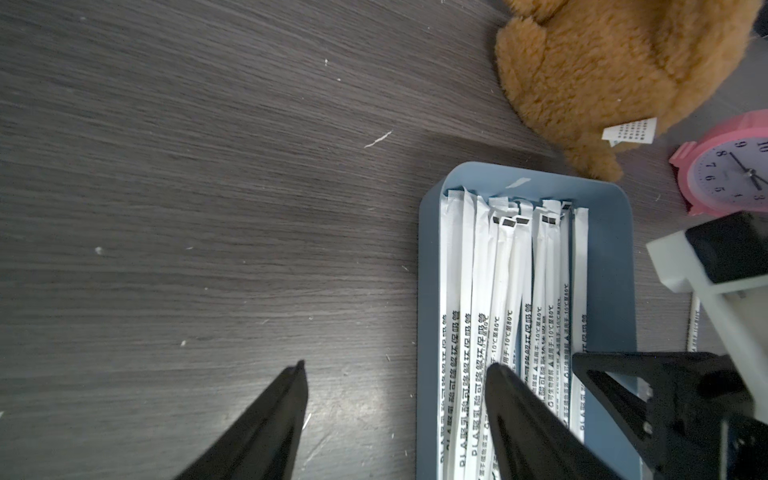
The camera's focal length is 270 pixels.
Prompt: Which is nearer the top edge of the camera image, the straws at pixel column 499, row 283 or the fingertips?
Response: the straws at pixel column 499, row 283

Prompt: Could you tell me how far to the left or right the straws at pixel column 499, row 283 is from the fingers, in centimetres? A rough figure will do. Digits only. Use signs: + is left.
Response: -8

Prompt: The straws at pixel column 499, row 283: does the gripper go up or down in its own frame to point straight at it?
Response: down

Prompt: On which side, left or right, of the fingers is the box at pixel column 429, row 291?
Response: right

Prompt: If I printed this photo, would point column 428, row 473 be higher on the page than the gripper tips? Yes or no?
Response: no

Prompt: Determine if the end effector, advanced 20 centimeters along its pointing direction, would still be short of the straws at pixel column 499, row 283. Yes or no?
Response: no

